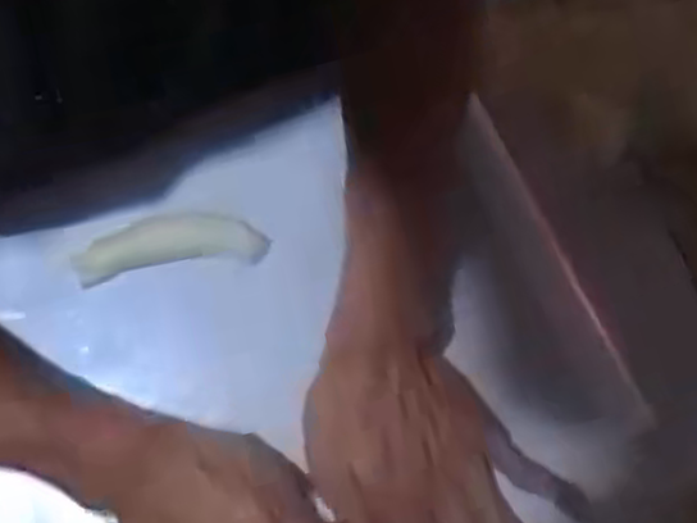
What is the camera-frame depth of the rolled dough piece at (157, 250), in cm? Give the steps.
Edges: (70, 262), (264, 234)
Real size parallel to the image plane ≈ 10.3 cm
Apparent size = √((264 − 70)² + (262 − 234)²) = 196 px
Focal length ≈ 990 px
Distance from the camera = focal length × real size / apparent size = 990 × 10.3 / 196 = 52.0 cm
